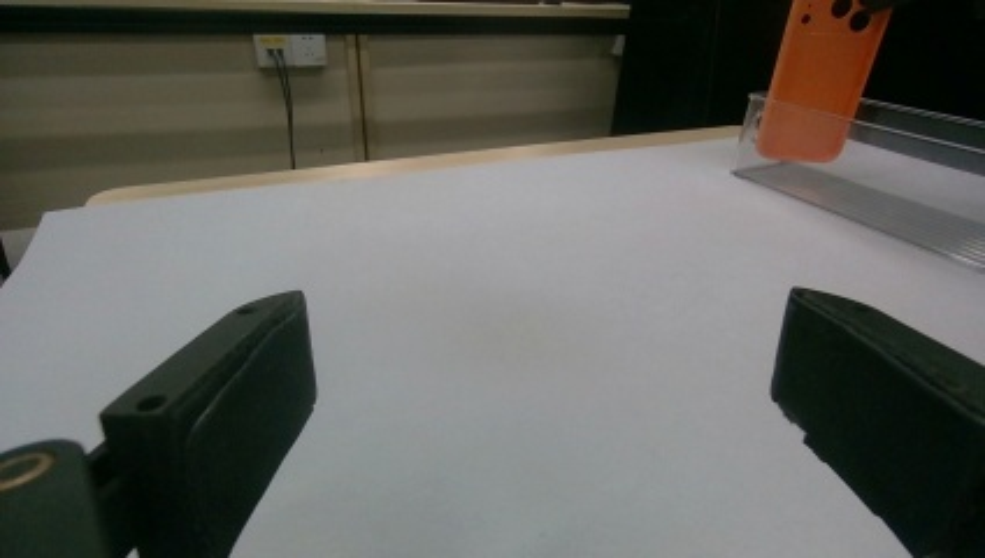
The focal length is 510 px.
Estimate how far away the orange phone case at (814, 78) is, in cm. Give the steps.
True span ≈ 7.0 cm
Edge pixels: (777, 69), (860, 91)
Apparent span = sqrt((860 - 777)^2 + (91 - 69)^2) = 86 px
Depth = focal length * true span / apparent span = 510 * 7.0 / 86 = 41.5 cm
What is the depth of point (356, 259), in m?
0.31
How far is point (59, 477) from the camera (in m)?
0.05
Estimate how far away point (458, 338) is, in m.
0.25
